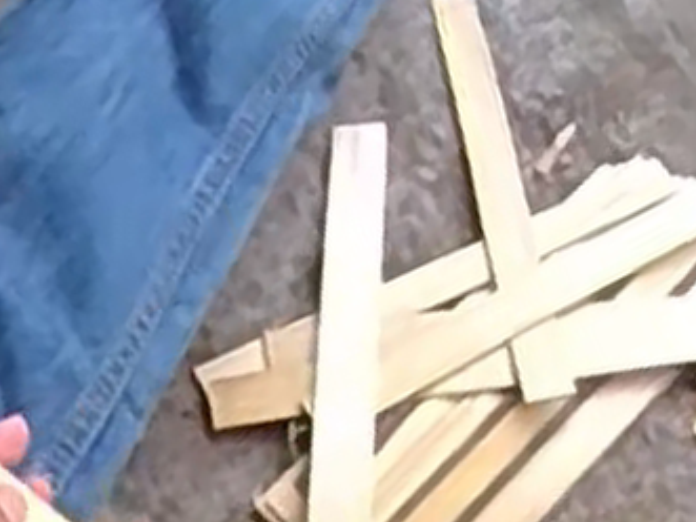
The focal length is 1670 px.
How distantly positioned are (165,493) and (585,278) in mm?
199

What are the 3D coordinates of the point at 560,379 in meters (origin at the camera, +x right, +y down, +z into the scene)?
(0.089, 0.050, 0.700)

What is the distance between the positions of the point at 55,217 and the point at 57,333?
4.4 centimetres

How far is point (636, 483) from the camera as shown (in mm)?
688

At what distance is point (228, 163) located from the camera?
68.5 centimetres

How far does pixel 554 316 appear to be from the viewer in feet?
2.34

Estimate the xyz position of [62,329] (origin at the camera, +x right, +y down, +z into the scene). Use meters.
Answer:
(-0.102, 0.024, 0.610)

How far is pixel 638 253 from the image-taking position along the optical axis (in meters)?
0.72

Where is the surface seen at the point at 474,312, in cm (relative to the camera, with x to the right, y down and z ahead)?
(5.4, 2.2, 71.8)

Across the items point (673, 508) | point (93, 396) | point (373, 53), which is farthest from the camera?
point (373, 53)

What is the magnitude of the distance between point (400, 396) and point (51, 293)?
160mm

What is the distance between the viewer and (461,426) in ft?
2.27

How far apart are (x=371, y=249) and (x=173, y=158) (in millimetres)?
114

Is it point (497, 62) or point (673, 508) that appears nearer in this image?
point (673, 508)

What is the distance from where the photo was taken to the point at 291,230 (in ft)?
2.46

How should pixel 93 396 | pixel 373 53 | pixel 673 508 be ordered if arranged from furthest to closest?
pixel 373 53
pixel 673 508
pixel 93 396

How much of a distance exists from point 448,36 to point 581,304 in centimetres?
15.8

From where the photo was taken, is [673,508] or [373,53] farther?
[373,53]

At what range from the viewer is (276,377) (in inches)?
27.65

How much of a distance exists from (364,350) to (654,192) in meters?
0.15

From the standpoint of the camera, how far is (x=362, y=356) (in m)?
0.71

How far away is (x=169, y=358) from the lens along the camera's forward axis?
640 millimetres

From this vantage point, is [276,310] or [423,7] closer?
[276,310]
